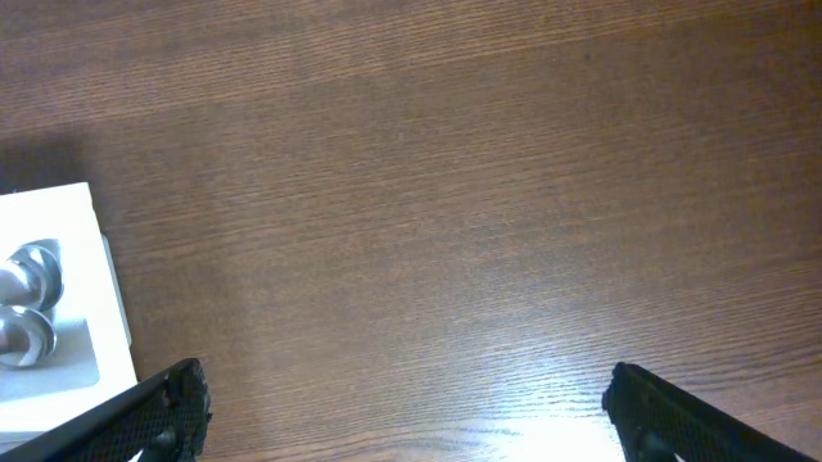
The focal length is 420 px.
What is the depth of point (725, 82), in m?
0.299
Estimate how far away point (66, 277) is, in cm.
26.0
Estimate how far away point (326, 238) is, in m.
0.291
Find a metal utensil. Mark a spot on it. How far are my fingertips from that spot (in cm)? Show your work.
Where the fingertips would meet: at (406, 382), depth ~ 9.5 cm
Metal utensil: at (27, 329), depth ~ 24.8 cm
Forward = object depth - fingertip depth = 24.8 - 9.5 = 15.3 cm
Right of the fingertips ~ -22.8 cm
Down from the fingertips ~ 2.5 cm
Total distance = sqrt(forward**2 + right**2 + down**2) = sqrt(15.3**2 + (-22.8)**2 + 2.5**2) = 27.6 cm
